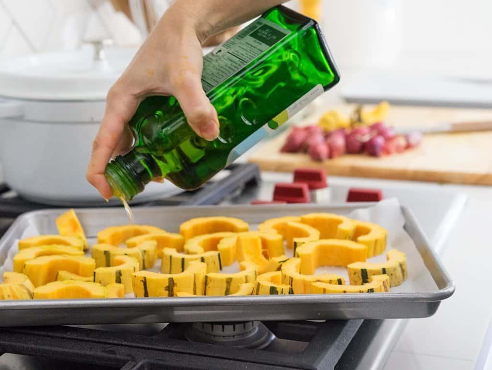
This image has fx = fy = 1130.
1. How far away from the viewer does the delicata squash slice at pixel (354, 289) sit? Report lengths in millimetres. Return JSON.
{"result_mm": 1060}
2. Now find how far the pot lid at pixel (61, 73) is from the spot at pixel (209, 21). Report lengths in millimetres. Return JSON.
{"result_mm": 413}
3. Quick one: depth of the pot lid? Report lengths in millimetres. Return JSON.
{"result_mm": 1457}
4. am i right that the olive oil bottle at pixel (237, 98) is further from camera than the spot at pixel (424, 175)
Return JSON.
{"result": false}
